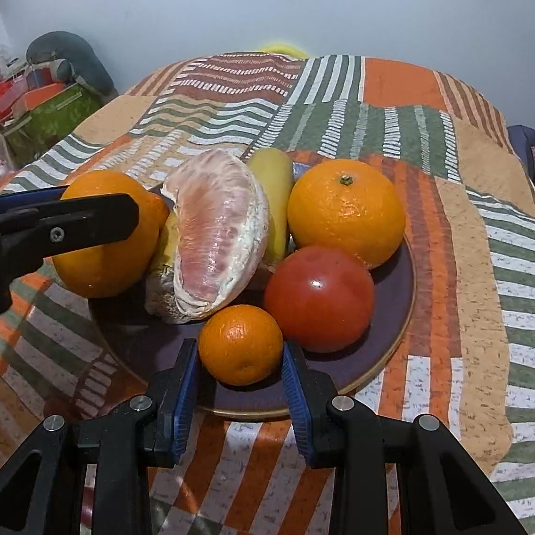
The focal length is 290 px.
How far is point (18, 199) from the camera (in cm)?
11.3
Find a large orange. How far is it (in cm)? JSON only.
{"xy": [344, 204], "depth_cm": 12.9}
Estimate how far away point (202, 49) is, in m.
0.978
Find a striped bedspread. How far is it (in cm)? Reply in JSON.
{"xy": [481, 364], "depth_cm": 10.4}
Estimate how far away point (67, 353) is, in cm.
15.2
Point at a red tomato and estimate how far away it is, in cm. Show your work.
Position in the image: (321, 292)
Endpoints: (297, 340), (348, 254)
Span in pixels = sqrt((348 - 297)^2 + (340 - 254)^2) = 100 px
True span: about 4.1 cm
Distance = focal length * true span / span in pixels = 290 * 4.1 / 100 = 11.9 cm
